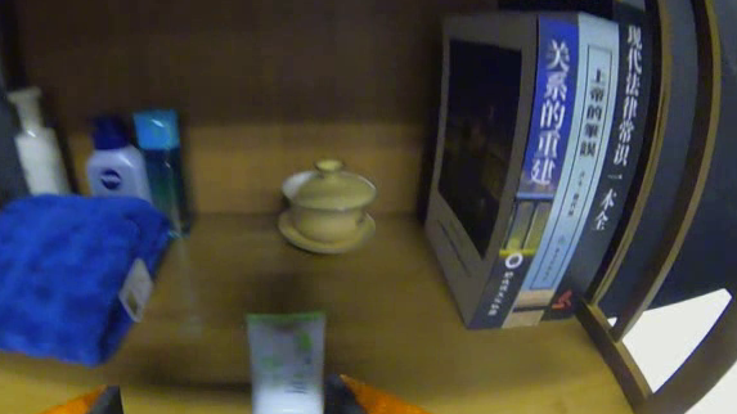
How far away from the viewer does the spot at pixel (435, 262) sit?

17.3 inches

How far away from the viewer does the spot at pixel (263, 174) sit?

19.7 inches

How far away from the viewer does the spot at pixel (108, 30) sit?

14.6 inches

How far away from the viewer does the spot at pixel (427, 364) sit?

12.2 inches

How far away from the viewer does the spot at pixel (328, 297) sit?

14.8 inches

How far away from the viewer does the spot at pixel (158, 188) sit?

16.5 inches

